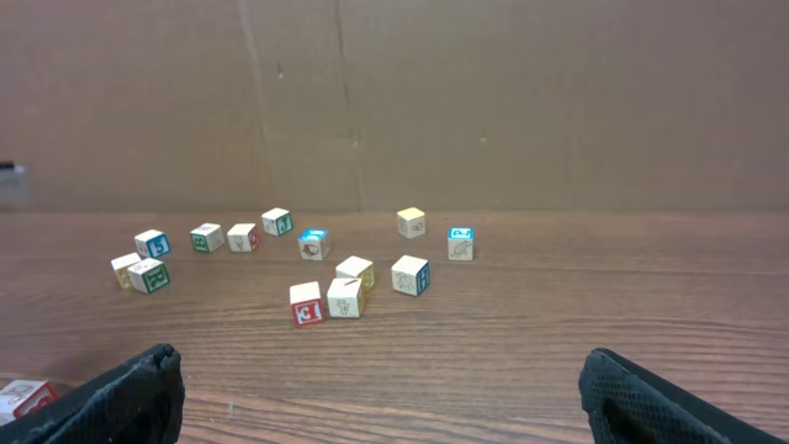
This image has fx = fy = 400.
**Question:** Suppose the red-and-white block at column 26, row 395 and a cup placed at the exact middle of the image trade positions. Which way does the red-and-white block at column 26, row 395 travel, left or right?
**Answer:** right

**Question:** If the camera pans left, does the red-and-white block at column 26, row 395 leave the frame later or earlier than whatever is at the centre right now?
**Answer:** later

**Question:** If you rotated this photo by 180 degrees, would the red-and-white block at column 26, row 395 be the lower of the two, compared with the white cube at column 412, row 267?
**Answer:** no

